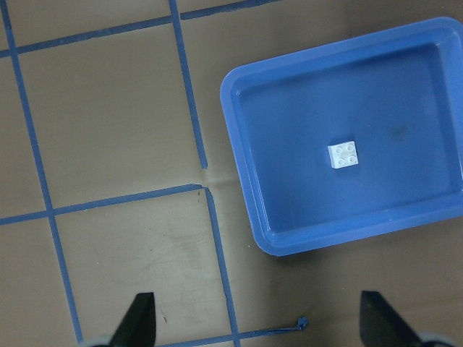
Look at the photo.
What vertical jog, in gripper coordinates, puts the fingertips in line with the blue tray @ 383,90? up 14.0 cm
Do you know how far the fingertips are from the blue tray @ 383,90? 40.9 cm
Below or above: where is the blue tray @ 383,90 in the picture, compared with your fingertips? above
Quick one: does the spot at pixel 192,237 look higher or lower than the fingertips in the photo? higher
